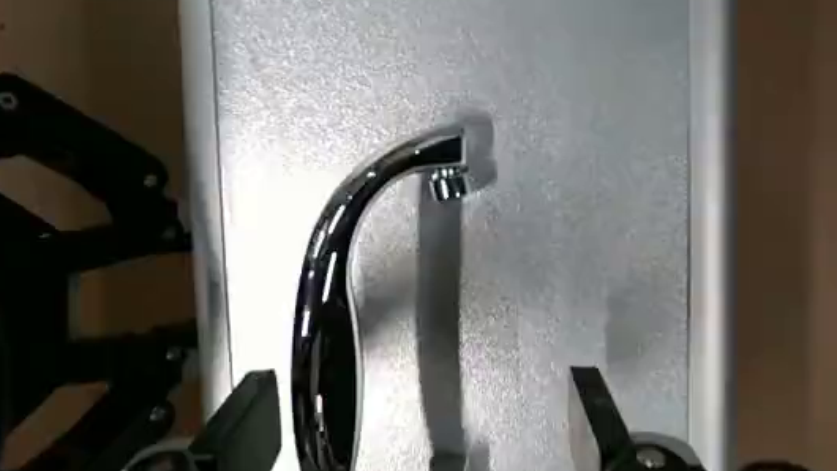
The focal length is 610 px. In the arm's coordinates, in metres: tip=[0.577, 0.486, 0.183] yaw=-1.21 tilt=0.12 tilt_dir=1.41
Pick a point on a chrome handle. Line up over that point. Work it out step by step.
Chrome handle: pixel (330, 323)
Where the gripper would land: (440, 353)
Offset right in the image: about -0.022 m
Offset up in the image: about 0.017 m
Image right, in the arm's axes = (cos(yaw), sin(yaw)) = (cos(-1.21), sin(-1.21)) = (0.353, -0.936)
Image up, in the arm's axes = (-sin(yaw), cos(yaw)) = (0.936, 0.353)
Move = offset right * image right + offset up * image up = -0.022 * (0.353, -0.936) + 0.017 * (0.936, 0.353) = (0.008, 0.027) m
Goal = tip + move = (0.577, 0.486) + (0.008, 0.027) = (0.585, 0.513) m
Distance to move = sqrt(0.008^2 + 0.027^2) = 0.028 m
Lined up already (within 0.02 m)? 0.028 >= 0.02, so no
